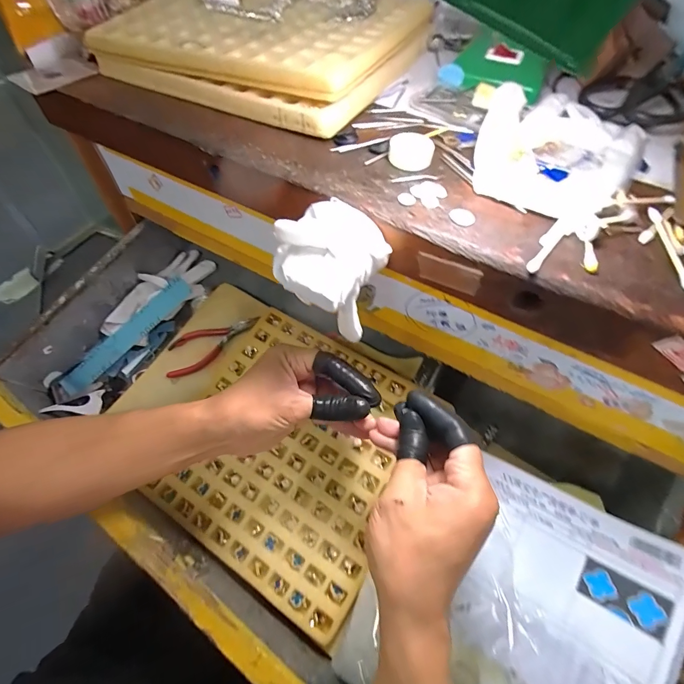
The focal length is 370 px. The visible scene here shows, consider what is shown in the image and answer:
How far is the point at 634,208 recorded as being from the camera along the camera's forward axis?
250mm

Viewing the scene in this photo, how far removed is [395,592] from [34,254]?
191.2 centimetres

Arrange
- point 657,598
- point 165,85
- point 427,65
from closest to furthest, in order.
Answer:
point 657,598
point 165,85
point 427,65

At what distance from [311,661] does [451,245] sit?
36.8 centimetres

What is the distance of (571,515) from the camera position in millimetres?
322

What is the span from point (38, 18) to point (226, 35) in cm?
18.9

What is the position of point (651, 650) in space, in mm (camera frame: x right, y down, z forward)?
(216, 216, 256)

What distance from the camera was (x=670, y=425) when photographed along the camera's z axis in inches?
10.42

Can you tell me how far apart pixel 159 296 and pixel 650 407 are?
521mm

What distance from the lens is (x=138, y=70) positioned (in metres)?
0.332

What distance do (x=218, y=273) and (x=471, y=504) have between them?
1.525ft

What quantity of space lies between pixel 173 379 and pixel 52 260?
1538 mm

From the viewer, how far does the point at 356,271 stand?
243 mm

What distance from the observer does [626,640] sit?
0.268m

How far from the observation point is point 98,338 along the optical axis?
1.688 feet

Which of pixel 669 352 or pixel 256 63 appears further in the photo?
pixel 256 63

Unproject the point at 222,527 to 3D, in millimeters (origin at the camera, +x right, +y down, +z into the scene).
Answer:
(-123, 191, 378)

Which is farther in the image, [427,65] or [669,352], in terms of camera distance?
[427,65]

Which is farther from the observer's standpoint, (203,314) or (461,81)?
(203,314)

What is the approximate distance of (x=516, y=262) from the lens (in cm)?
22.8

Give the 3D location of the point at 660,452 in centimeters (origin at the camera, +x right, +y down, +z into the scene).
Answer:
(25.2, 8.7, 29.0)

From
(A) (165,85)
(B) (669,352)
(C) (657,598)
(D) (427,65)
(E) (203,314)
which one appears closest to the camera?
(B) (669,352)

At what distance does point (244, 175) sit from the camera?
11.64 inches
